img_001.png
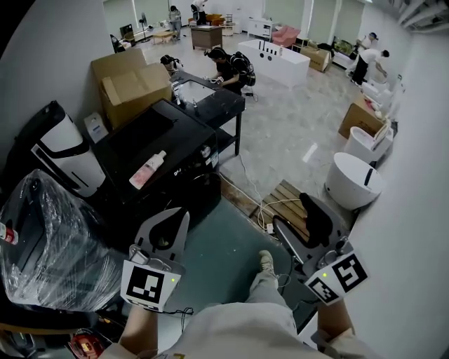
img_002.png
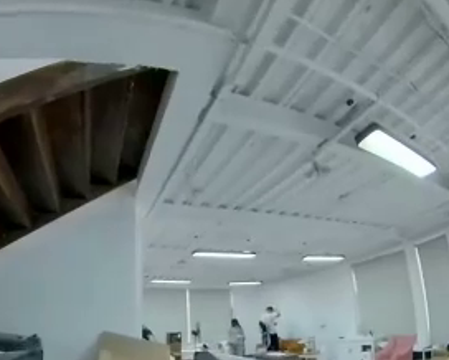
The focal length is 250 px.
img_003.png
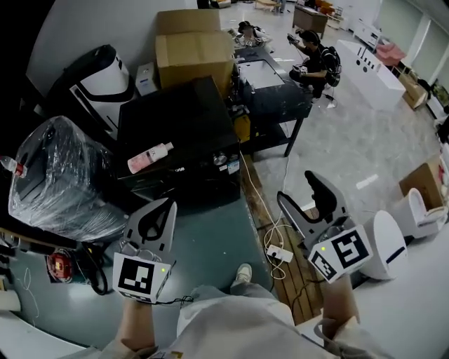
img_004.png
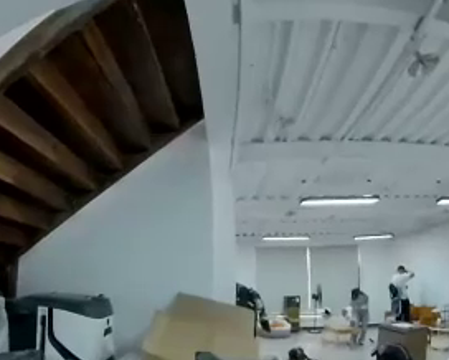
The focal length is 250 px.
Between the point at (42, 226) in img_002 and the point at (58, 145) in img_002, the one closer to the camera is the point at (58, 145) in img_002.
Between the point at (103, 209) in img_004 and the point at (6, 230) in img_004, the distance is 0.81 metres.
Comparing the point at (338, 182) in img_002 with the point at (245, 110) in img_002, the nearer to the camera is the point at (245, 110) in img_002.
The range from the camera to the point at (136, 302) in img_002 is 1.77 metres.
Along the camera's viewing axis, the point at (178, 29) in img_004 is 1.31 metres out.
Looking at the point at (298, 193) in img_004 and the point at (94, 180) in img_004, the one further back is the point at (298, 193) in img_004.
